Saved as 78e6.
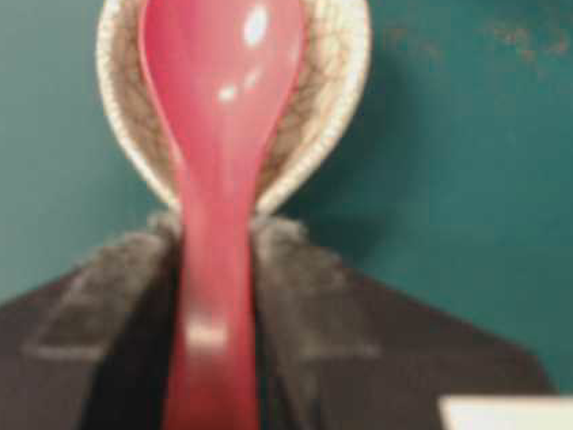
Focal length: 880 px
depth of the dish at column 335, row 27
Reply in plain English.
Relative to the camera, the dish at column 335, row 27 sits at a depth of 21.1 centimetres.
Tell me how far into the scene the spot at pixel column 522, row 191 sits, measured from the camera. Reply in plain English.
By my estimate, the spot at pixel column 522, row 191 is 21.8 centimetres from the camera.
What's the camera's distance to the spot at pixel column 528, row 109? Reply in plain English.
Relative to the camera, the spot at pixel column 528, row 109 sits at a depth of 23.2 centimetres.
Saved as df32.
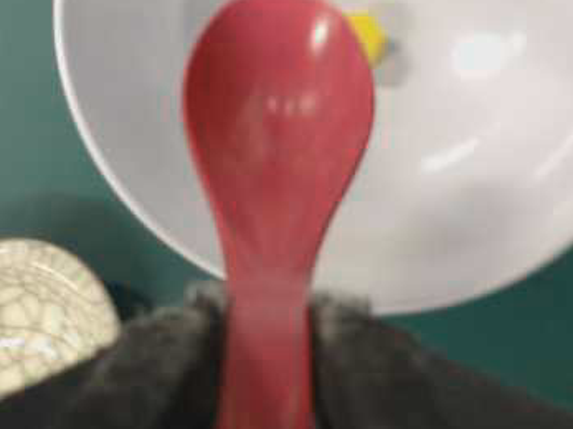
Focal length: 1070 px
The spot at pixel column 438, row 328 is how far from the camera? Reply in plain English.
The spot at pixel column 438, row 328 has a depth from the camera of 31.2 centimetres.
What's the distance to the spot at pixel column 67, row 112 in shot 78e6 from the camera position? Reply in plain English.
Seen from the camera, the spot at pixel column 67, row 112 in shot 78e6 lies at a depth of 22.4 centimetres.
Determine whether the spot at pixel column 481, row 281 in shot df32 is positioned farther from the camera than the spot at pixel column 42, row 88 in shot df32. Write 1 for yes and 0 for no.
0
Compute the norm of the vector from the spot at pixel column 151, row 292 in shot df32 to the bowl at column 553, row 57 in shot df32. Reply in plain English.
Straight-line distance, the spot at pixel column 151, row 292 in shot df32 to the bowl at column 553, row 57 in shot df32: 13.3 centimetres.
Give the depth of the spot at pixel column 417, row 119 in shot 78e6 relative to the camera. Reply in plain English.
By my estimate, the spot at pixel column 417, row 119 in shot 78e6 is 22.8 centimetres from the camera.
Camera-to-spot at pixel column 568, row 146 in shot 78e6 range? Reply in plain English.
Seen from the camera, the spot at pixel column 568, row 146 in shot 78e6 lies at a depth of 22.6 centimetres.
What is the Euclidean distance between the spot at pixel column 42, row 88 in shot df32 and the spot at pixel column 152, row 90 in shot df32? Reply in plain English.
The 3D distance between the spot at pixel column 42, row 88 in shot df32 and the spot at pixel column 152, row 90 in shot df32 comes to 5.9 centimetres.
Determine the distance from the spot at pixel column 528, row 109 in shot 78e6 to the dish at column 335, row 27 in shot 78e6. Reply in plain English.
Straight-line distance, the spot at pixel column 528, row 109 in shot 78e6 to the dish at column 335, row 27 in shot 78e6: 5.7 centimetres.
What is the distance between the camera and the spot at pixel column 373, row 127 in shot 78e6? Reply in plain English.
Relative to the camera, the spot at pixel column 373, row 127 in shot 78e6 sits at a depth of 22.6 centimetres.
